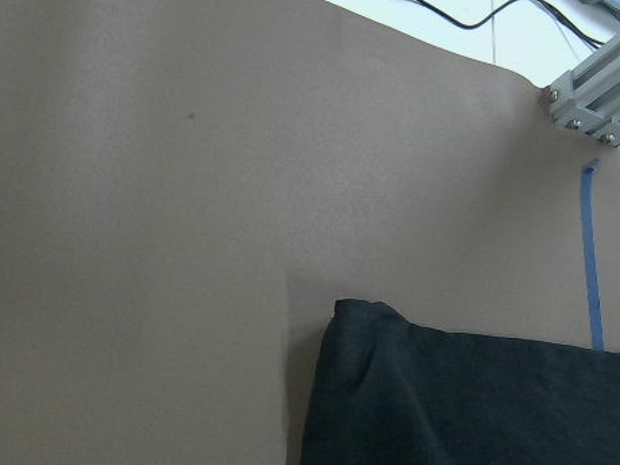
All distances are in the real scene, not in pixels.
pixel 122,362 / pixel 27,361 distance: 3.8 cm
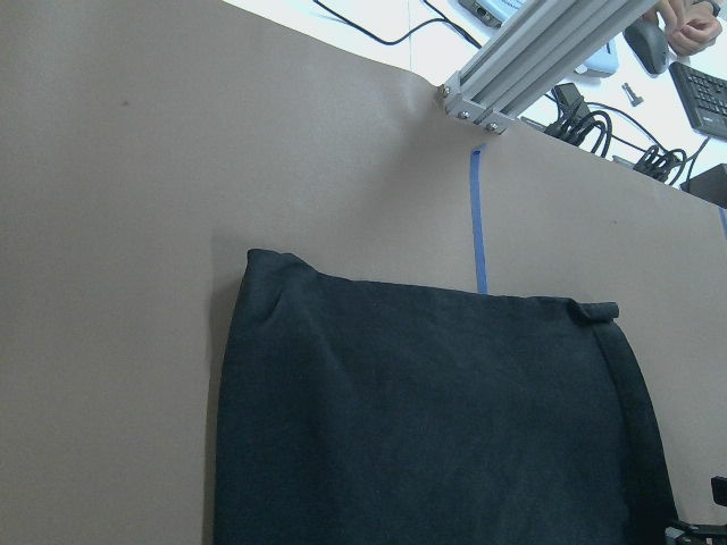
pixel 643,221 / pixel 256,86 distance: 42.7 cm
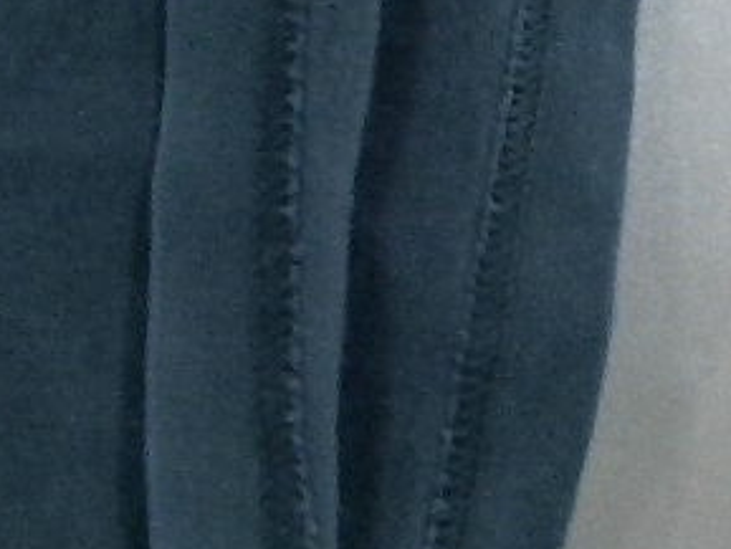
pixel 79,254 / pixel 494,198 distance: 6.0 cm
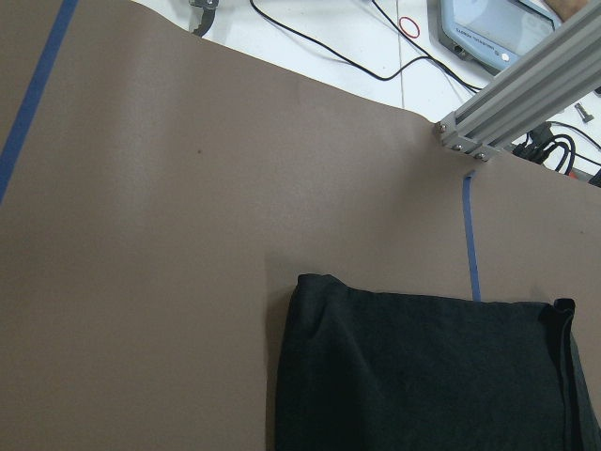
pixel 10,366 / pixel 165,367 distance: 8.5 cm
